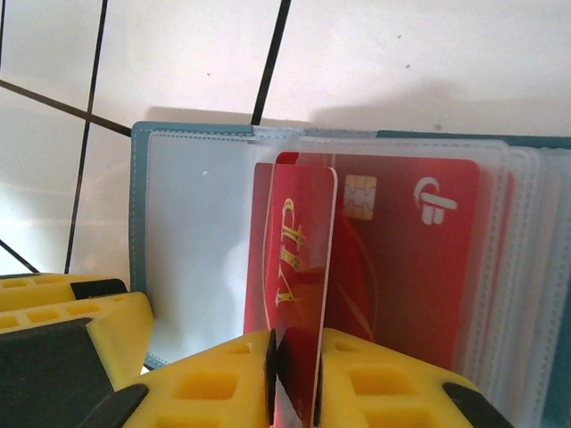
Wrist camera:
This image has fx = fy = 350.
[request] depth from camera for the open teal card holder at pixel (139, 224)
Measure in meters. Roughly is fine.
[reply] Somewhere near 0.16 m.
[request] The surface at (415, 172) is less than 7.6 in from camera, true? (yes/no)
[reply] Yes.
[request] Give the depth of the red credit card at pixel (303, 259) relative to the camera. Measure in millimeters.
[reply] About 81 mm.
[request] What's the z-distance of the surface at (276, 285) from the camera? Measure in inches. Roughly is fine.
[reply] Approximately 4 in.
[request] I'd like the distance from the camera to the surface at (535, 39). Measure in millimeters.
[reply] That's 83 mm.
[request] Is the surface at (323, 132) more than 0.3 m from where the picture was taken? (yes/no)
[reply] No.
